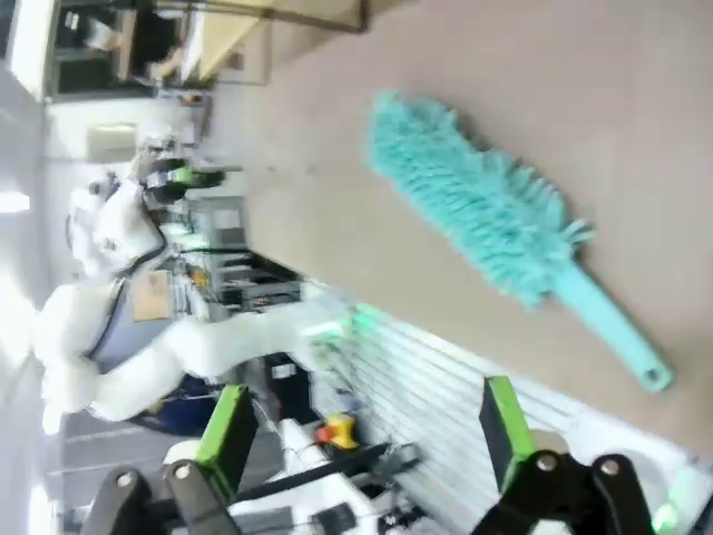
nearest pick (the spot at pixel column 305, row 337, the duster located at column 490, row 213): The duster located at column 490, row 213.
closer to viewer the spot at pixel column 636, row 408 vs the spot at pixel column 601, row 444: The spot at pixel column 636, row 408.
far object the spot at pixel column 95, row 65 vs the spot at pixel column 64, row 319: The spot at pixel column 95, row 65.
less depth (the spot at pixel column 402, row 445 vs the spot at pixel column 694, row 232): The spot at pixel column 694, row 232.
